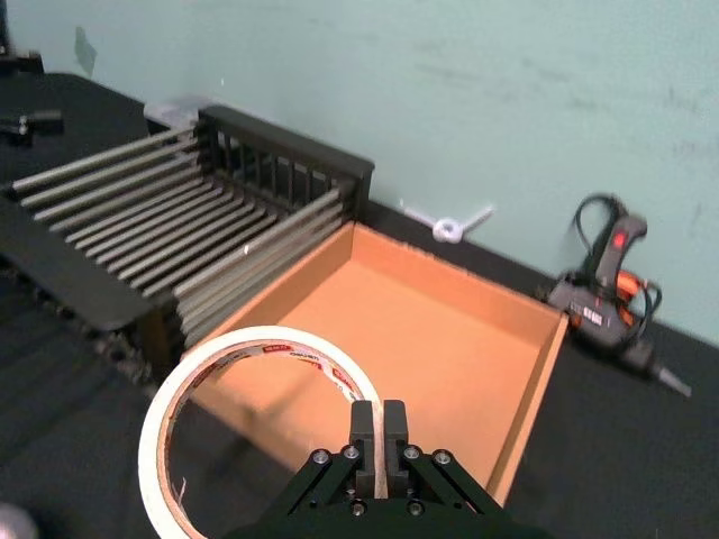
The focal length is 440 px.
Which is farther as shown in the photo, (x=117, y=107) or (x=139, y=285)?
(x=117, y=107)

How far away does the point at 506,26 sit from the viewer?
0.352 m

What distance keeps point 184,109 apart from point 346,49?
0.794 feet

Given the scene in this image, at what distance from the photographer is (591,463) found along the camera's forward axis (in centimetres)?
28.6

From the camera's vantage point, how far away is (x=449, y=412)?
1.004 feet

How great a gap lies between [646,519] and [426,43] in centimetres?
39.7

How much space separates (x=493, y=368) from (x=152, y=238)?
1.070 feet

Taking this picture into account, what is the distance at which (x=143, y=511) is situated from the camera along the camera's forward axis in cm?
24.1

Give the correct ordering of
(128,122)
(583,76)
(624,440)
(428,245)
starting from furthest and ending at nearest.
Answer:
1. (128,122)
2. (428,245)
3. (583,76)
4. (624,440)

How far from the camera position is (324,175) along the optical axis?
43.2 centimetres

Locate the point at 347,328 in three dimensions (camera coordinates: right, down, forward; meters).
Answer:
(-0.012, 0.042, 0.359)

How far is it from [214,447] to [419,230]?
0.987 feet

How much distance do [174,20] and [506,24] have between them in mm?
455

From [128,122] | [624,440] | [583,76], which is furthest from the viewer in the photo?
[128,122]

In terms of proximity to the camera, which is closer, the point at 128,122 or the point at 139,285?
the point at 139,285

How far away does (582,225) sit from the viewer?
1.285ft

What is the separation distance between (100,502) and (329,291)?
0.721ft

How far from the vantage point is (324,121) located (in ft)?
1.686

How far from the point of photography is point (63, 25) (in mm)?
756

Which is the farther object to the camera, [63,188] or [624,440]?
[63,188]

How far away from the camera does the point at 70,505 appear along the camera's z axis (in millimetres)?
240

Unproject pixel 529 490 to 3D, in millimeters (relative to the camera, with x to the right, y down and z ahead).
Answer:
(102, 131, 268)

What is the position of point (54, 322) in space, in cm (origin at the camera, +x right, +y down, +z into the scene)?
(-23.9, 3.6, 34.0)
